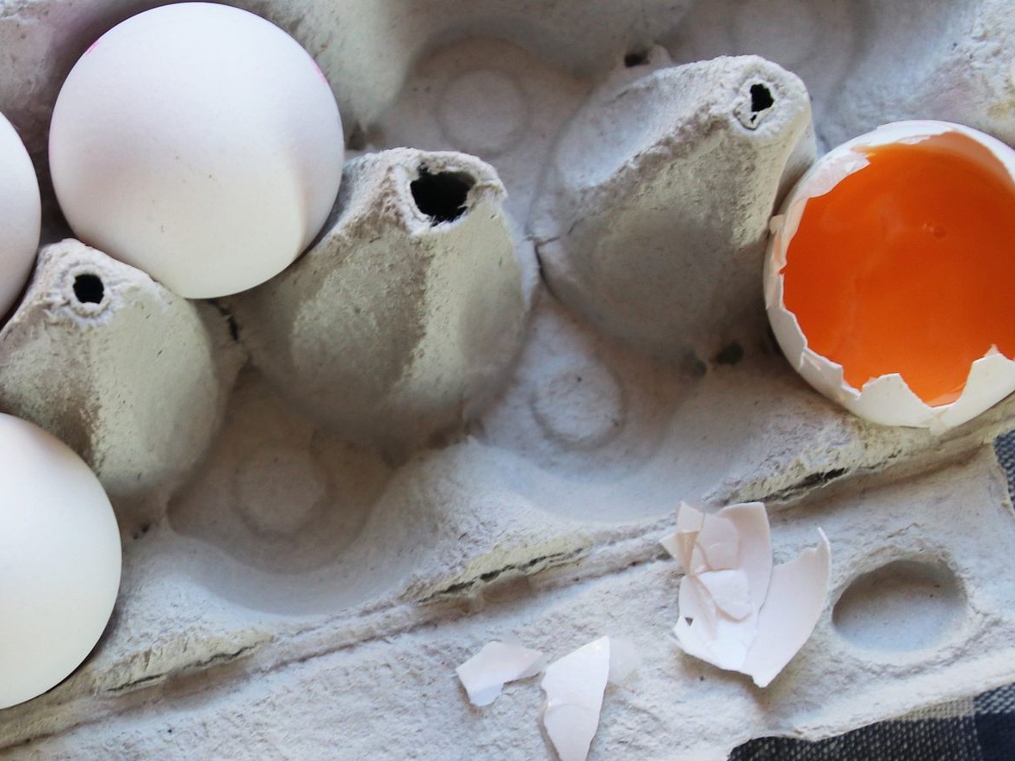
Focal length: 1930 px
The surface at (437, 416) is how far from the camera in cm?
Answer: 30.2 centimeters or so.
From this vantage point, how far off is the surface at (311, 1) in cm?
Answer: Roughly 28.8 centimeters.
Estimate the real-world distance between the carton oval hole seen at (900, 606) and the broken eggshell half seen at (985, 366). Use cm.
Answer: The distance is about 4.0 centimeters.
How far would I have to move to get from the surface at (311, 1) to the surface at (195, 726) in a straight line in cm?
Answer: About 10.9 centimeters, straight-line.
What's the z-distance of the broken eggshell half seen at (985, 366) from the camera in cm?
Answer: About 28.1 centimeters.
